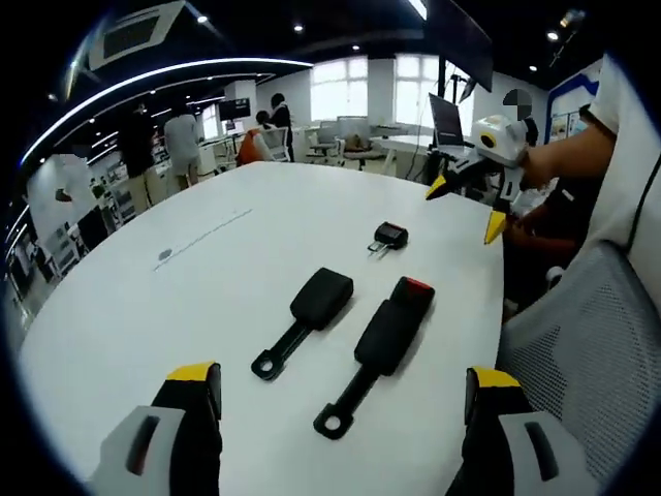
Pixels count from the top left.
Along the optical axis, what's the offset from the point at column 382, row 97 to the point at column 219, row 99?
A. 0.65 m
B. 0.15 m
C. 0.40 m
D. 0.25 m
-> A
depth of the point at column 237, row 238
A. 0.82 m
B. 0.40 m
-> B
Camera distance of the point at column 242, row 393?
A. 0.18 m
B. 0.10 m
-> A
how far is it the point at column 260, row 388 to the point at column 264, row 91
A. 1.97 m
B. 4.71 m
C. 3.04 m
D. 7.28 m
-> D
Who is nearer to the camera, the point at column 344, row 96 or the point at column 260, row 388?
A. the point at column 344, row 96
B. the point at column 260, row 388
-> B
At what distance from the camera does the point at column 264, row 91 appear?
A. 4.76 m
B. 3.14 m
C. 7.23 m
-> A
